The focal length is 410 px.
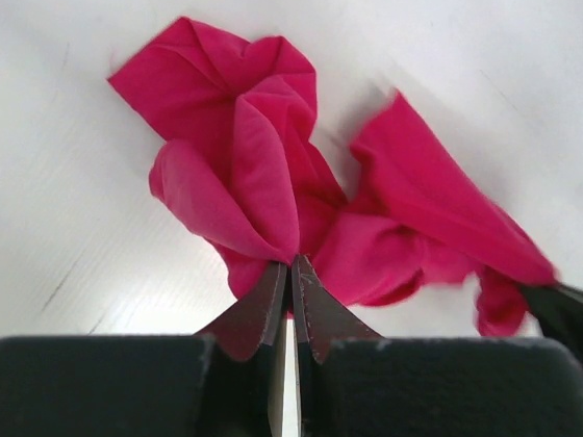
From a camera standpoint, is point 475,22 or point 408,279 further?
point 475,22

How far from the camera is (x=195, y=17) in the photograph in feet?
1.041

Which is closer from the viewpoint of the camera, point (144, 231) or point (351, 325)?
point (351, 325)

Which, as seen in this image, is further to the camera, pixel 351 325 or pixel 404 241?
pixel 404 241

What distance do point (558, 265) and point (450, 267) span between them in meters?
0.188

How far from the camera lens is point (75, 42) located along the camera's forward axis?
298mm

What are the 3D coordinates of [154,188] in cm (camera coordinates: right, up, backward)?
(-9.9, 2.1, -29.6)

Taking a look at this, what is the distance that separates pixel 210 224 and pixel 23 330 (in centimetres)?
22.4

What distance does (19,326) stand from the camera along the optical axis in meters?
0.315

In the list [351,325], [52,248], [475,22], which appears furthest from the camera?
[475,22]

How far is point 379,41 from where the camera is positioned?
1.184ft

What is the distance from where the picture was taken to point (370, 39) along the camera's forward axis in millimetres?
358

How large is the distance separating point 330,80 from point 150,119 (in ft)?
0.507

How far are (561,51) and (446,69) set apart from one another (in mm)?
141

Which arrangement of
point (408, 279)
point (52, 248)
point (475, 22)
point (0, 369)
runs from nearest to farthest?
point (0, 369) < point (52, 248) < point (408, 279) < point (475, 22)

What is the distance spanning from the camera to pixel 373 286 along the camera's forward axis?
12.62 inches

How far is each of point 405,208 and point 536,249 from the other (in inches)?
4.10

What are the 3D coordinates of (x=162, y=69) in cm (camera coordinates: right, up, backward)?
(-9.8, 11.3, -30.9)

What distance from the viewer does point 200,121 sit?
31.5cm

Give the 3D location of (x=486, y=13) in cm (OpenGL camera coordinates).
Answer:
(18.7, 19.7, -38.6)

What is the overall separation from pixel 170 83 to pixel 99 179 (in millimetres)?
92

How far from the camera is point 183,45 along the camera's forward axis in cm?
30.9

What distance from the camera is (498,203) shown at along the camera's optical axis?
0.422 meters
